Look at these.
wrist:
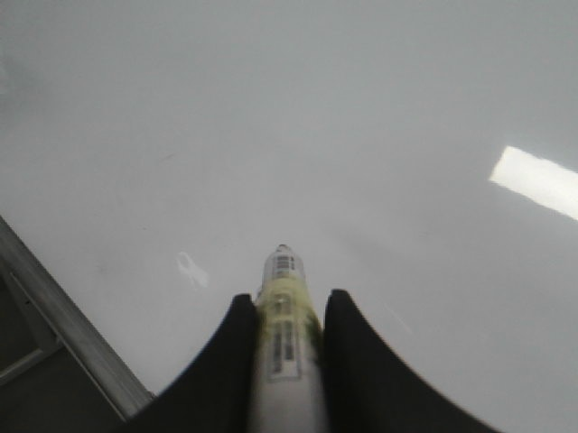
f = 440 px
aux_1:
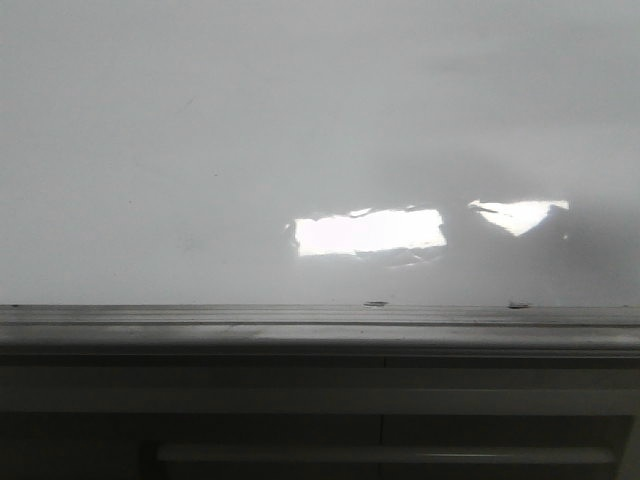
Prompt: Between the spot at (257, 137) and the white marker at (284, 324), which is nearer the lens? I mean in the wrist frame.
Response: the white marker at (284, 324)

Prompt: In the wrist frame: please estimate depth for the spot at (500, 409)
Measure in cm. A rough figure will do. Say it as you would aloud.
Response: twenty-three centimetres

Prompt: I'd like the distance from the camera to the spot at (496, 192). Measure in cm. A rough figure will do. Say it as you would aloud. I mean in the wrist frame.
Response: twenty-five centimetres

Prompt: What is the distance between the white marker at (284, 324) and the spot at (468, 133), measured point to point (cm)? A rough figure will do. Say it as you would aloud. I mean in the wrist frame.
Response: twenty-one centimetres

